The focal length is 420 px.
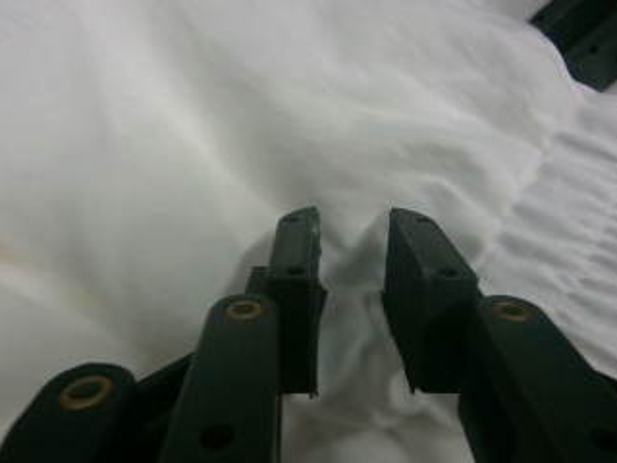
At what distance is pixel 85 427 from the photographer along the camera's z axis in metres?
0.052

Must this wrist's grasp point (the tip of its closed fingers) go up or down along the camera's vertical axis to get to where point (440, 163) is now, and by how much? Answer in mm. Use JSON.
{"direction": "up", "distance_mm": 32}

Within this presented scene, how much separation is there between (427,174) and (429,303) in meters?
0.078

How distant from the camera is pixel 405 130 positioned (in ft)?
0.490

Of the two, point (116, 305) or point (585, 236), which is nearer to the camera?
point (116, 305)

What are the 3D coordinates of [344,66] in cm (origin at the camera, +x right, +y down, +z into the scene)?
(1.4, -6.3, 16.0)

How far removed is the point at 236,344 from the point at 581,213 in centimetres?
14.1

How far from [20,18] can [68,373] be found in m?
0.119

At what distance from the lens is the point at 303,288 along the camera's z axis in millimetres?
78

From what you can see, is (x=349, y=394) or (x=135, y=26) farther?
(x=135, y=26)

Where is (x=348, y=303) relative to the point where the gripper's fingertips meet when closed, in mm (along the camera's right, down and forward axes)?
(0, 12, 0)

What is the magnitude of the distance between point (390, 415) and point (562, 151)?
0.422 ft

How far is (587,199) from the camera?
15.3 centimetres

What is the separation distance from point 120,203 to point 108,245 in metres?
0.012

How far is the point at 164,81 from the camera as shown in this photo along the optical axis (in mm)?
134

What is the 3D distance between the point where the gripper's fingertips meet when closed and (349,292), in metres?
0.009

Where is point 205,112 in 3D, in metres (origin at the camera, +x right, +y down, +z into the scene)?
(-0.033, -0.038, 0.135)

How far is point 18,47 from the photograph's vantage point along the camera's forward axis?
0.404ft

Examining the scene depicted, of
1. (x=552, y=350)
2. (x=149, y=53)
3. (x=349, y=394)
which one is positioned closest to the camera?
(x=552, y=350)

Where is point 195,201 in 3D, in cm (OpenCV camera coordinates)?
(-3.2, -0.9, 12.0)

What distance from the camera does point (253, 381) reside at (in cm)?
5.7

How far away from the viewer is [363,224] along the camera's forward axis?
126 millimetres

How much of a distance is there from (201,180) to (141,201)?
1.8 centimetres

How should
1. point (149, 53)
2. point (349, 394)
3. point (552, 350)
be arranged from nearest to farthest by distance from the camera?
point (552, 350) → point (349, 394) → point (149, 53)

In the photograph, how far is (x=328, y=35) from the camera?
0.534 ft

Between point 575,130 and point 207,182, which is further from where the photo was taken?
point 575,130

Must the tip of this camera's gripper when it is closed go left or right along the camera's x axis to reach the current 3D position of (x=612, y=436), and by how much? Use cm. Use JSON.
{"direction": "right", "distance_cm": 2.4}
